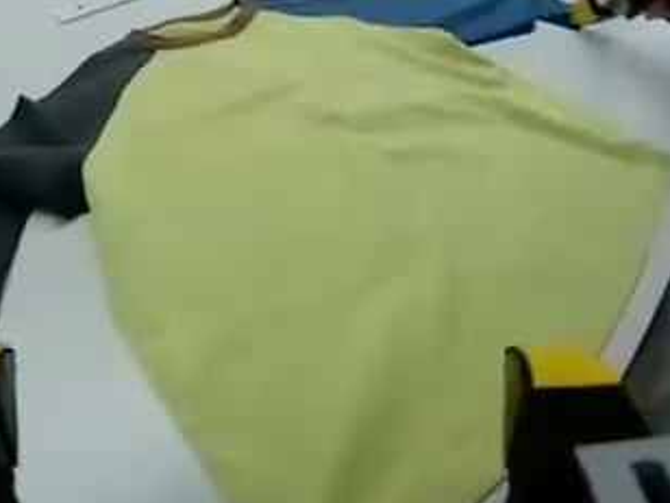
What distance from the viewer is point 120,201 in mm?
243

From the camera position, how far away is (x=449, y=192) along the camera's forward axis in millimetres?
269

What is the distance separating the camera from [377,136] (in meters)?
0.295

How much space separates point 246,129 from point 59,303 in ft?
0.528

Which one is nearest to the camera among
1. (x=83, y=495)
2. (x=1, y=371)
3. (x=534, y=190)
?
(x=1, y=371)

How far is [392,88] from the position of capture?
0.329m

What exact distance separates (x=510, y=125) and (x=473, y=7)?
0.714 ft

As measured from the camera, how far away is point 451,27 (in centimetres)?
41.0

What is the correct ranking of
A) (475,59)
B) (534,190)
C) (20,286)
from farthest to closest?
1. (475,59)
2. (534,190)
3. (20,286)

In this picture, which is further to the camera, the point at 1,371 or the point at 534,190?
the point at 534,190

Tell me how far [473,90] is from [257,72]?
17.2 centimetres

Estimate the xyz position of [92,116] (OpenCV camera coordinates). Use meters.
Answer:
(-0.176, -0.095, 0.291)

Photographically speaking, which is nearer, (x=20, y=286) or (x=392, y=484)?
(x=392, y=484)

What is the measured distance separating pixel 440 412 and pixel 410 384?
19mm

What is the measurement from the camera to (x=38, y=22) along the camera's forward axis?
402 millimetres

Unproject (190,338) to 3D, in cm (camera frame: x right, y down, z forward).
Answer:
(-6.4, 4.1, 20.1)

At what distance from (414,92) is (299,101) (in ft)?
0.291

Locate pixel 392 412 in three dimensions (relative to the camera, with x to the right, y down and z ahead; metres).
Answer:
(0.026, 0.069, 0.188)

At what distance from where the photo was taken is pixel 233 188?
10.11 inches

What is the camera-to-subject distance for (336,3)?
42.7cm

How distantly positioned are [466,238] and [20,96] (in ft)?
1.130

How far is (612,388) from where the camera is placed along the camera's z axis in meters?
0.089

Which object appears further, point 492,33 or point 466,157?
point 492,33
